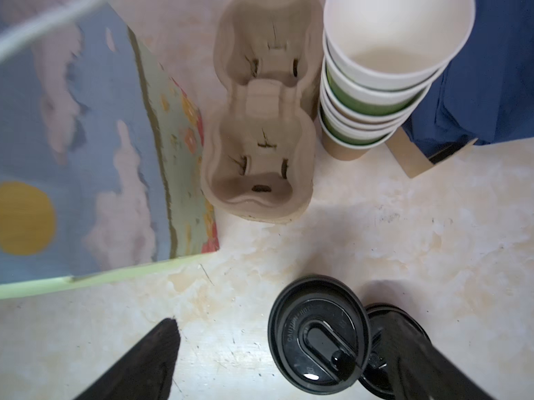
Q1. I'm curious how wide the black lid located at (320,342) is. Answer in inches. No need to be exact. Spell it out.
A1. three inches

Q2. depth of the blue cloth located at (519,86)
Answer in inches. No need to be exact. Spell it out.
A2. eleven inches

Q3. What distance separates the black lid located at (320,342) from the camera (inches)? No need to be exact. Spell it out.
A3. seven inches

Q4. Not the pixel distance, the real one: how far is the blue cloth located at (519,86) from the black lid located at (320,342) (inches)? No need to be exact. Spell it out.
A4. fourteen inches

